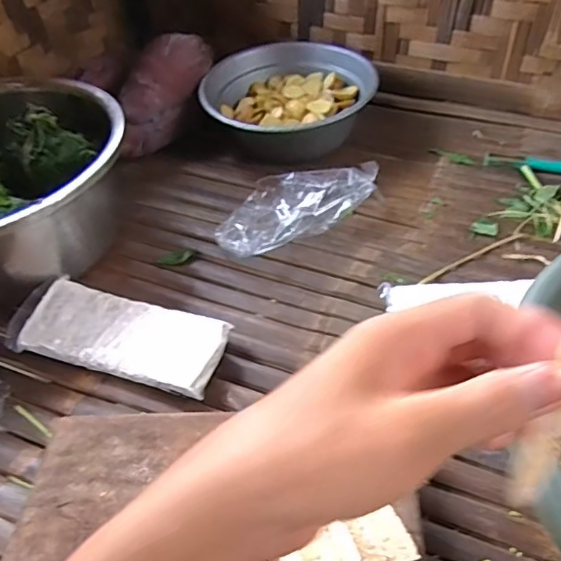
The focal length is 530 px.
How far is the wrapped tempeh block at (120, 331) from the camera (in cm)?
52.9
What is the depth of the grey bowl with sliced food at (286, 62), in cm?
77.1
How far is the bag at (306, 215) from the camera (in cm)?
64.1
